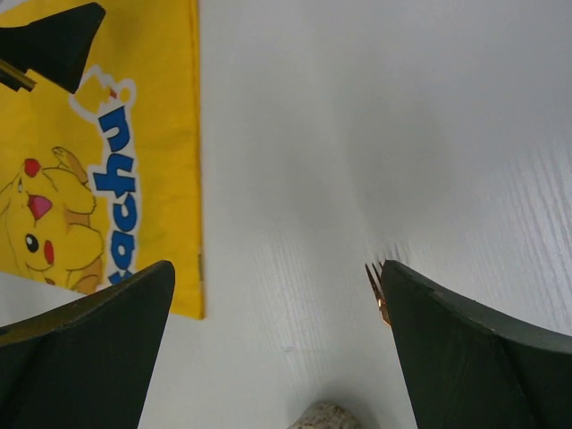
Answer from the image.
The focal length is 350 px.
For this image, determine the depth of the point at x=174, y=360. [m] Roughly 0.393 m
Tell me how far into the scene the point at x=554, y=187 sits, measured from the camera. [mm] Roughly 214 mm
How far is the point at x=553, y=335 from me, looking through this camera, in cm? Roughly 7.6 cm
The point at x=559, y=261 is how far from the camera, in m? Roughly 0.217 m
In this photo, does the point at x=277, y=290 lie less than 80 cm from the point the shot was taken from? Yep
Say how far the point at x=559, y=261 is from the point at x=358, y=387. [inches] Roughly 6.9 in
